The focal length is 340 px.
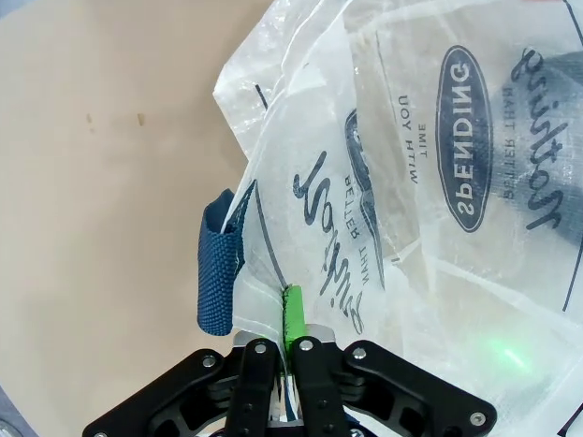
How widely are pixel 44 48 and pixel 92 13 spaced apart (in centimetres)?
6.5

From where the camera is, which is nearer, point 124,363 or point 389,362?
point 389,362

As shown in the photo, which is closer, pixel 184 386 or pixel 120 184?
pixel 184 386

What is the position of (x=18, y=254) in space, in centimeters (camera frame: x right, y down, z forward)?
(-31.3, 3.6, 29.6)

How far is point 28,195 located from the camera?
0.952ft

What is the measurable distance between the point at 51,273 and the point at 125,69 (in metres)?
0.23

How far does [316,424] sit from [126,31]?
36.7 cm

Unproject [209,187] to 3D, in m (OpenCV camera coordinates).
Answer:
(-0.083, -0.031, 0.333)

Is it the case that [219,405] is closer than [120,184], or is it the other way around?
[219,405]

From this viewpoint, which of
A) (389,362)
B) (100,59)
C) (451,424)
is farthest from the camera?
(100,59)

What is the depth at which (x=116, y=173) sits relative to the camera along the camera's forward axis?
0.31 meters

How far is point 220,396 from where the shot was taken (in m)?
0.10

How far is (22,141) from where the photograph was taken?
0.912 ft

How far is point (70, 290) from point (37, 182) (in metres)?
0.12

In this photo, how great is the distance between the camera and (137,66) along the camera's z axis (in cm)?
29.4

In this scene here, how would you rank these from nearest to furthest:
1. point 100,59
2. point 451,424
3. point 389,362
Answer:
point 451,424 → point 389,362 → point 100,59

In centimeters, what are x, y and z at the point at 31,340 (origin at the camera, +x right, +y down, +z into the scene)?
(-32.6, 14.6, 31.3)

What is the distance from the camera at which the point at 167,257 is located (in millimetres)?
337

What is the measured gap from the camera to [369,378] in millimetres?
95

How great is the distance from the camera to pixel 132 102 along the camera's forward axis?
0.985 feet

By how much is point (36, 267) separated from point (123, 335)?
0.430 ft

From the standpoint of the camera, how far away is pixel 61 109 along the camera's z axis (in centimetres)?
28.4

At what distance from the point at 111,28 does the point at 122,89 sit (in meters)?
0.07
